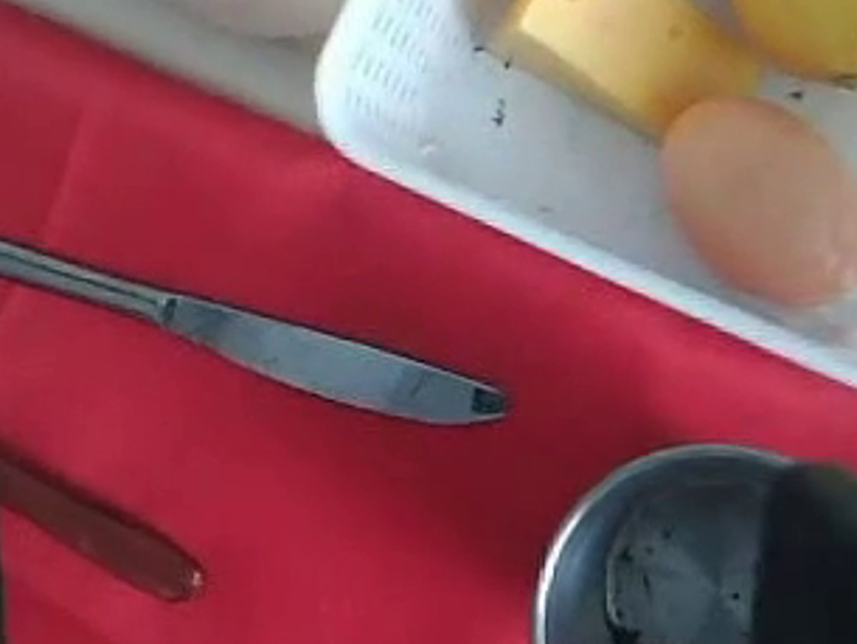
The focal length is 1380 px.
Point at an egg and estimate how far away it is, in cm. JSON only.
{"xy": [762, 195], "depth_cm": 33.7}
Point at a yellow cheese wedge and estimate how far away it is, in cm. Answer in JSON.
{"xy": [594, 21], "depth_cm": 34.9}
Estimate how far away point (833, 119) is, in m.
0.368
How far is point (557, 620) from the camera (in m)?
0.301
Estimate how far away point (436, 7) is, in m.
0.356
